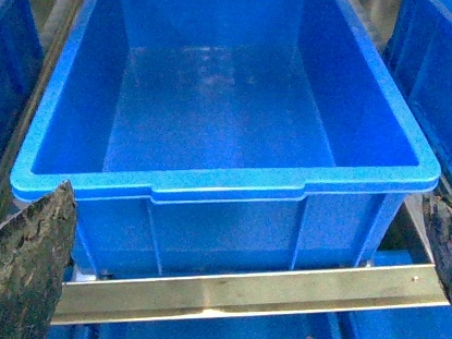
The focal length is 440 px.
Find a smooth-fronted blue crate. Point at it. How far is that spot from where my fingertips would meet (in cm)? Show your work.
Where the fingertips would meet: pixel (248, 207), depth: about 10.0 cm
Smooth-fronted blue crate: pixel (228, 125), depth: about 65.0 cm
Ahead = object depth - fingertip depth = 65.0 - 10.0 = 55.0 cm
Right of the fingertips: about 1.3 cm
Down from the fingertips: about 0.2 cm
Distance = sqrt(ahead^2 + right^2 + down^2) = sqrt(55.0^2 + 1.3^2 + 0.2^2) = 55.0 cm
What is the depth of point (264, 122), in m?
0.65
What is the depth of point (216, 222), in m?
0.39
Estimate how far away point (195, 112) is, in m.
0.67
